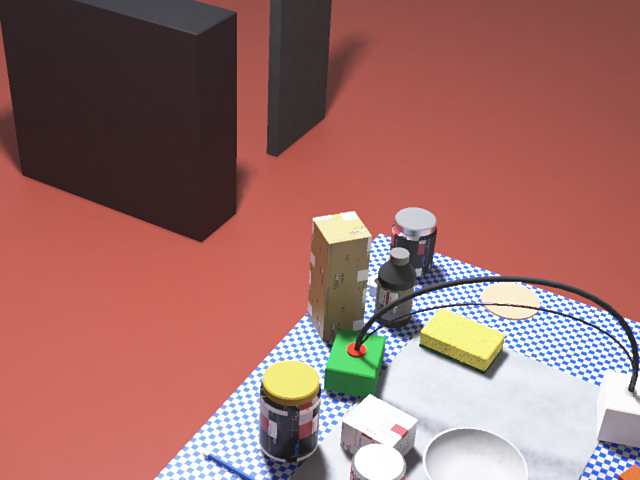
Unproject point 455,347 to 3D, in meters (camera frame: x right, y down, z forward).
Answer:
(0.206, 0.163, 1.504)

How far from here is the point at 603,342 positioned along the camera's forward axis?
1581 mm

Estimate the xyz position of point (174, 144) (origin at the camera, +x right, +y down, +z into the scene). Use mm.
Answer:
(-412, -270, 2804)

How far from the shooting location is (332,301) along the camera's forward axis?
59.26 inches

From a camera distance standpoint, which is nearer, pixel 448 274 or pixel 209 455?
pixel 209 455

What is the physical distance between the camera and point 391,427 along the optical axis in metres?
1.33

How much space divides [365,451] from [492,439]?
243 millimetres

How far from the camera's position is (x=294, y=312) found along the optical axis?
2704mm

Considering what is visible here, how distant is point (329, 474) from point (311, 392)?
0.416ft

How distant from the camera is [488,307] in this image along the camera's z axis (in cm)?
163.4

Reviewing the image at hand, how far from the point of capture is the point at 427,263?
5.528ft

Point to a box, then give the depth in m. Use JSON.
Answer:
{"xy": [338, 274], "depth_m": 1.479}

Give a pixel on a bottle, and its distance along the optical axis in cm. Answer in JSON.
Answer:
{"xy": [394, 287], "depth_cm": 153.7}

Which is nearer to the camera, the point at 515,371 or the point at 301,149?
the point at 515,371

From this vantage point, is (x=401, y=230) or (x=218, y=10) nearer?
(x=401, y=230)

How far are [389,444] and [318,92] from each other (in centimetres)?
235.1

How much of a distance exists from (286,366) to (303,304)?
1.42 metres

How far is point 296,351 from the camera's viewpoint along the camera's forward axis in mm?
1526

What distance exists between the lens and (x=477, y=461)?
53.13 inches
